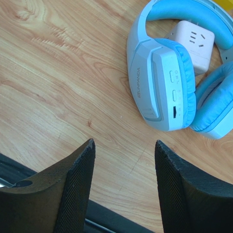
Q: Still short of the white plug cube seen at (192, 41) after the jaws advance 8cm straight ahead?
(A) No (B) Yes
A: (B) Yes
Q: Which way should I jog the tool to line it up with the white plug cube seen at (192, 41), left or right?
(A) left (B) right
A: (B) right
